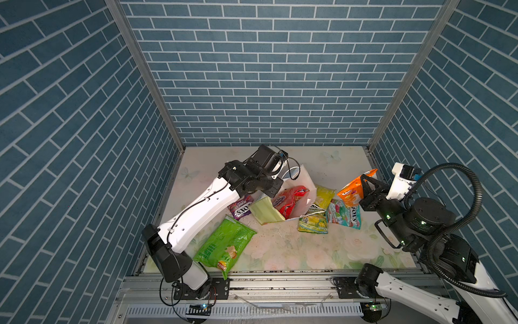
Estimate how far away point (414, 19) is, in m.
0.762
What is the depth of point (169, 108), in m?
1.056
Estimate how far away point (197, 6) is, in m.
0.725
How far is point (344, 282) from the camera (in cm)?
76.0
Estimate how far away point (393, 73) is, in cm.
92.2
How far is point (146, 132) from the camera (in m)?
0.917
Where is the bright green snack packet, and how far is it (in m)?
(221, 250), 0.804 m
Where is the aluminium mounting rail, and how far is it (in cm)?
(254, 299), 73.7 cm
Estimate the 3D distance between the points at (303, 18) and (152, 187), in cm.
99.4
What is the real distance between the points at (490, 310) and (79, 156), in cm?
106.1
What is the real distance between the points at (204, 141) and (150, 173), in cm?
38.8
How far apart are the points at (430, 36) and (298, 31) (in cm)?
52.3
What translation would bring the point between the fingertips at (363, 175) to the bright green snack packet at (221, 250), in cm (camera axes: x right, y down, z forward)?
-46.4, 31.3, 23.2
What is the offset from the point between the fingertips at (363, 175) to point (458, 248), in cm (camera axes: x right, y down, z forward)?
10.3, 13.3, -18.1
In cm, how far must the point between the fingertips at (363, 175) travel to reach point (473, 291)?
30.7
